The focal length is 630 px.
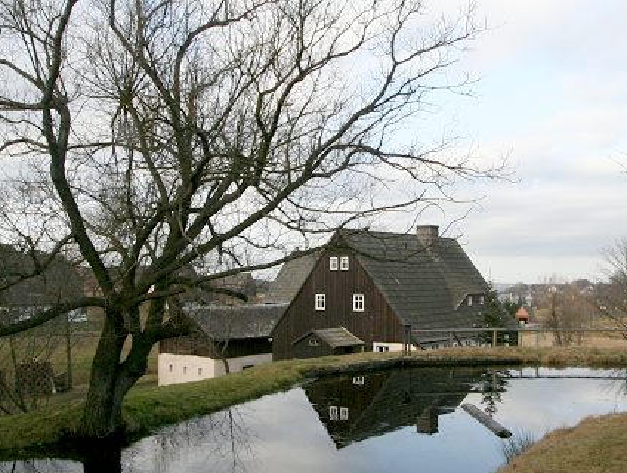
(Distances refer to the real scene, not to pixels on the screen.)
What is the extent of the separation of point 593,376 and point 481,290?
14.3 ft

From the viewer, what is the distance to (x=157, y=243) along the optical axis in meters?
7.59

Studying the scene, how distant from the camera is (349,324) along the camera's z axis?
1621 centimetres

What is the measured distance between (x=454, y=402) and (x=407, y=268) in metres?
4.59

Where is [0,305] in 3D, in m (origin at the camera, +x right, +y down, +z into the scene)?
(-3.56, 0.80, 7.40)

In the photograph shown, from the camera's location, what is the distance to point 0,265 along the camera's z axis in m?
7.27

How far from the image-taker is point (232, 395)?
10113 millimetres

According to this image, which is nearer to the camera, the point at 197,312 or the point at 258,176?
the point at 258,176

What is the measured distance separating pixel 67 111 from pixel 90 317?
10.3 ft

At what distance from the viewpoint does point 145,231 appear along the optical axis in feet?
22.9

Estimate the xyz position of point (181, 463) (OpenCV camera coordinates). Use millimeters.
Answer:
(-1449, 2508, 6872)

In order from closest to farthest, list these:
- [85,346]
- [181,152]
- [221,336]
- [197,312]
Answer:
1. [181,152]
2. [197,312]
3. [85,346]
4. [221,336]

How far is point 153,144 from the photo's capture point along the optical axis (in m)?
7.07

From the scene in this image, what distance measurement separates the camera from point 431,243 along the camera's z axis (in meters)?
7.67

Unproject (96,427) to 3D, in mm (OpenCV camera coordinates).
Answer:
(-2557, 2283, 7493)

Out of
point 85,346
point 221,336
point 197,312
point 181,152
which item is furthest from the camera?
point 221,336

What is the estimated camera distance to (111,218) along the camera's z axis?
730 cm

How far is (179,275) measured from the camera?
7402 mm

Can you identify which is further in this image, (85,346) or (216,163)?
(85,346)

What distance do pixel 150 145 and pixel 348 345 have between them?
980 cm

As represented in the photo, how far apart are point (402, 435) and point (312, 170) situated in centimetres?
361

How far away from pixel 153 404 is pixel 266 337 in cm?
1107
